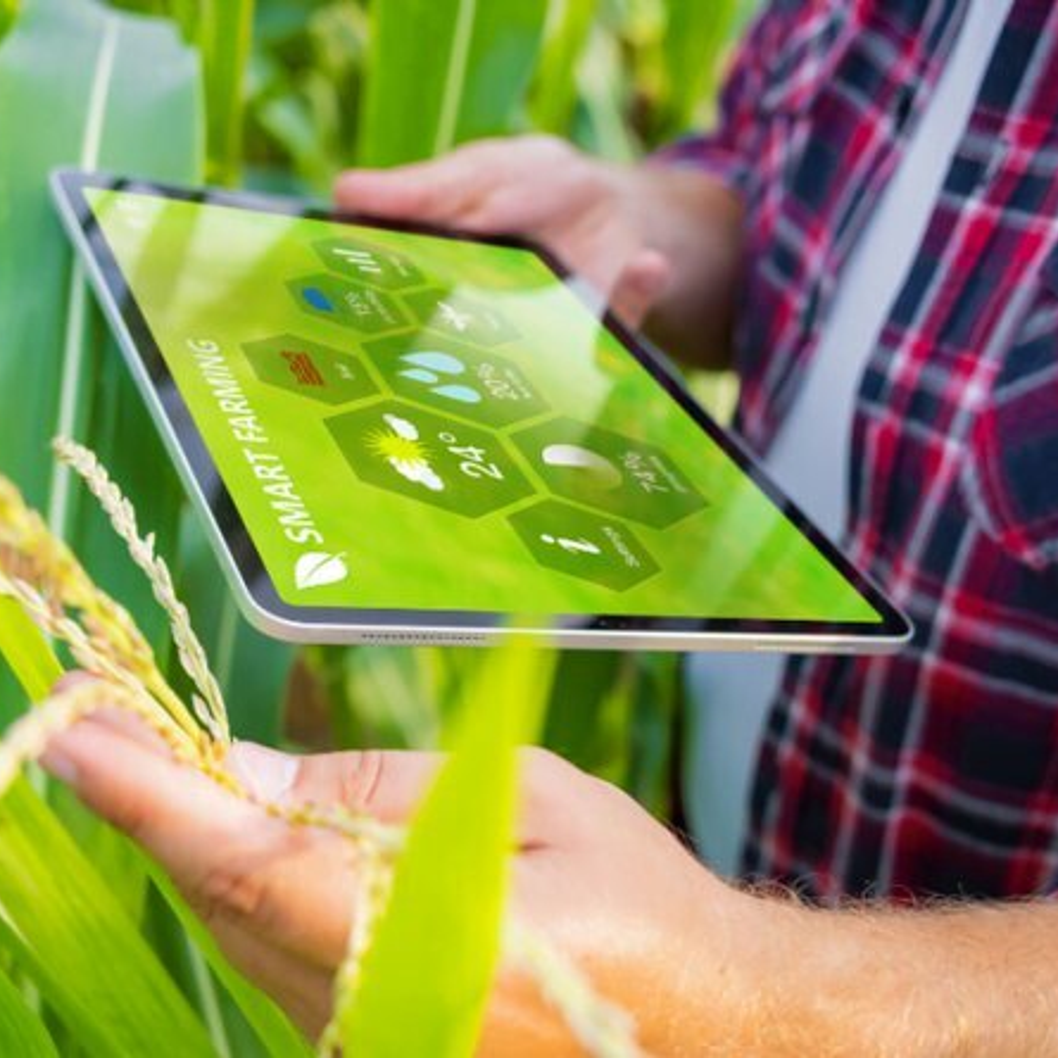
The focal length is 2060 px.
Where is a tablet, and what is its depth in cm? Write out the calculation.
Pixel: (441, 436)
Edge pixels: (63, 215), (897, 643)
Size in the image = √((897 - 63)² + (643 - 215)²) = 937 px
Real size ≈ 24.7 cm
Depth = focal length · real size / size in the image = 2060 · 24.7 / 937 = 54.3 cm
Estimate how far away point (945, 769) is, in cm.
68.7
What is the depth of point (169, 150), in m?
0.671
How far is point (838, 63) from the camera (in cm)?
78.4
